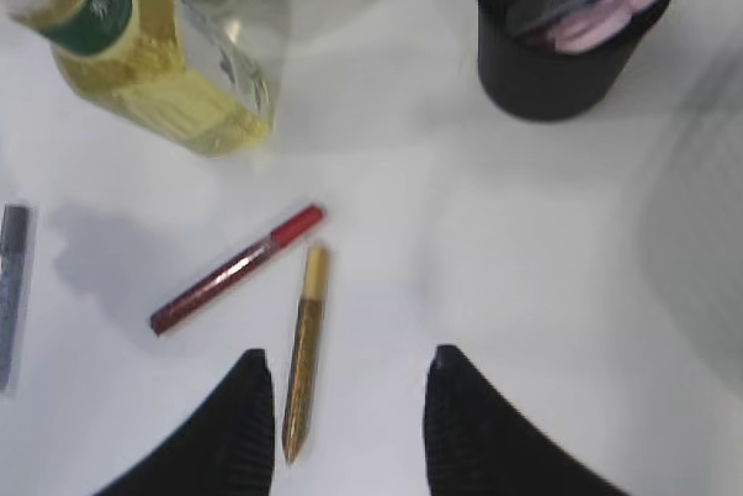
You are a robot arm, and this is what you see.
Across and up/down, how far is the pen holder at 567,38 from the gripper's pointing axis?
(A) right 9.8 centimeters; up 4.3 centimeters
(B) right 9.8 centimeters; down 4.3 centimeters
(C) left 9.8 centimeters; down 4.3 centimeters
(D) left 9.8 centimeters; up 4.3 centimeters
(A)

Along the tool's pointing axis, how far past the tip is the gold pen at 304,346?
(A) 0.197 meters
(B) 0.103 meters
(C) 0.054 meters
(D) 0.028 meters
(A)

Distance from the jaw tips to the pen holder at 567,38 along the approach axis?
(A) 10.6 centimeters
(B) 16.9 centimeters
(B)

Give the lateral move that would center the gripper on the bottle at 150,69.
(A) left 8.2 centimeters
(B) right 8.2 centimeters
(A)

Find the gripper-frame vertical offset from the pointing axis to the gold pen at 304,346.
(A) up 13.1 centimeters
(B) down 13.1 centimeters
(B)

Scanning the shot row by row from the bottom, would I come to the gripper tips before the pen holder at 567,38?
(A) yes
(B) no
(A)

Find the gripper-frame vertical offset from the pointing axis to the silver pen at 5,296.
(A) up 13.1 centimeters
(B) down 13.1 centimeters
(B)

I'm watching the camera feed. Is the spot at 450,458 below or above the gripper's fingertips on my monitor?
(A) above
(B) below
(B)

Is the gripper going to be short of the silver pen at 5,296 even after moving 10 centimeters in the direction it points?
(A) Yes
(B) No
(A)

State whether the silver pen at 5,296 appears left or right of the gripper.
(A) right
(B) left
(B)

